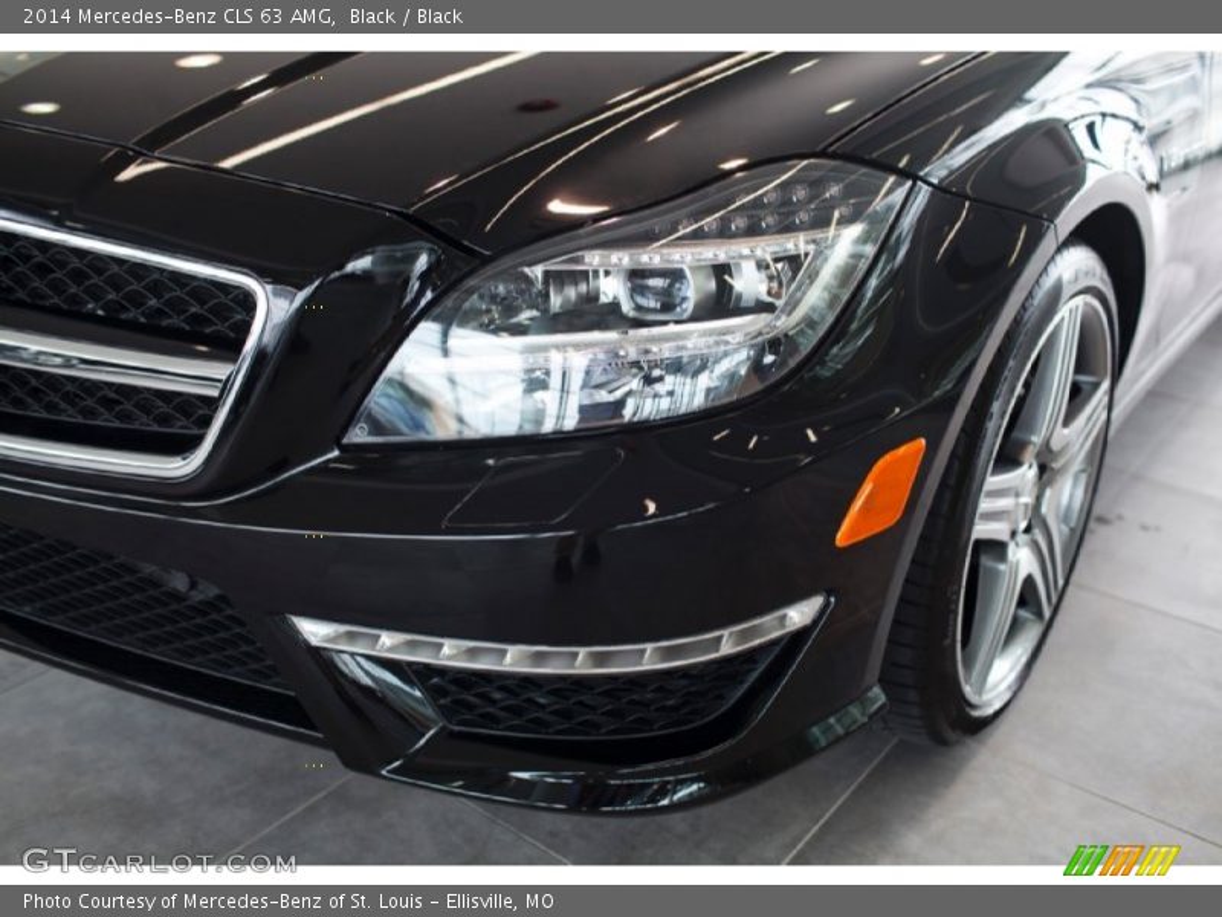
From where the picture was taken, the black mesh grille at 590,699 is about 1.9 metres away.
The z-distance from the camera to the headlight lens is 1.8 metres.
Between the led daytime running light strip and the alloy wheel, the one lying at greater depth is the alloy wheel.
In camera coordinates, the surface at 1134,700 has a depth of 2.4 metres.
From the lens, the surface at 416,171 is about 1.8 metres away.
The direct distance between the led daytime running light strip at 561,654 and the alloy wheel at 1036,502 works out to 0.7 metres.
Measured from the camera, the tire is 2.2 metres away.
